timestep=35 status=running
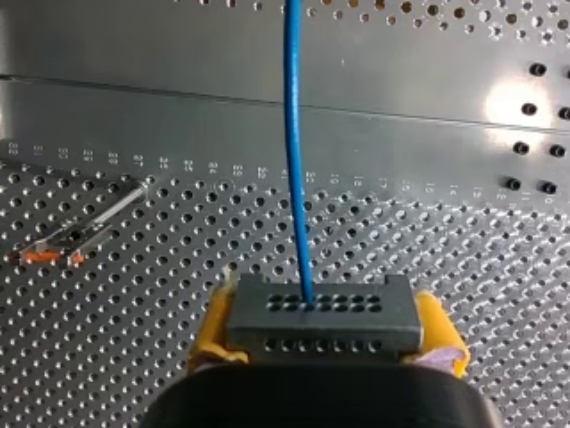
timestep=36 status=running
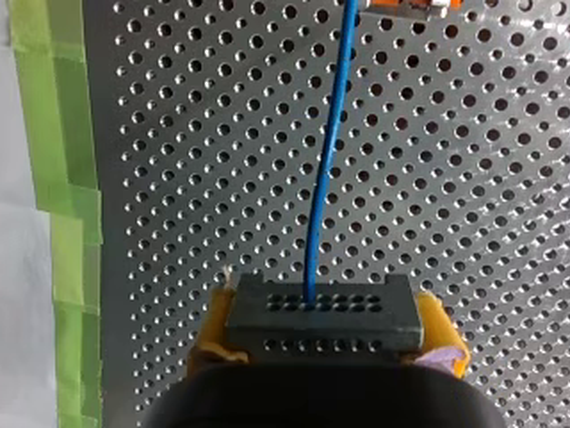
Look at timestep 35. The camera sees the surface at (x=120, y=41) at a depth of 16.6 inches.
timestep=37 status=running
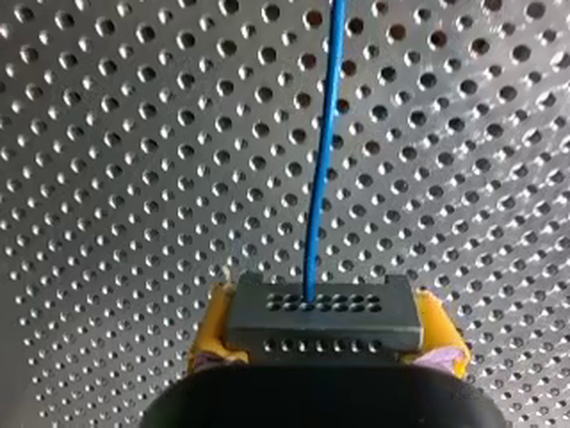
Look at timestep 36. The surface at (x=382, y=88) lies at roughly 13.8 inches from the camera.
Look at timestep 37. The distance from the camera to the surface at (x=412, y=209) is 12.0 inches.
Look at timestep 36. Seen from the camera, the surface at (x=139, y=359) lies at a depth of 18.6 inches.
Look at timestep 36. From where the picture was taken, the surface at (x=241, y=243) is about 16.2 inches away.
